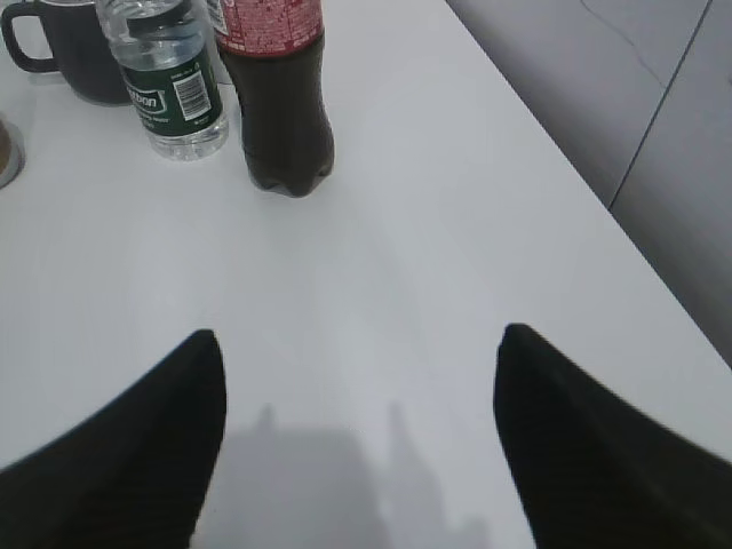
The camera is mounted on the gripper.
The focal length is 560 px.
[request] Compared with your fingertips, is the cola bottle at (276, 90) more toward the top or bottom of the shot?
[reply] top
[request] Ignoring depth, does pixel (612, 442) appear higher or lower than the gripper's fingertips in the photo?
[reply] lower
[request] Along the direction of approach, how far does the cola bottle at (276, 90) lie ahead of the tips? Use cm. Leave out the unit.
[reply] 21.5
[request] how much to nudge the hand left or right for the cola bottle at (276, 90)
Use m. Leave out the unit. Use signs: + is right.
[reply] -0.043
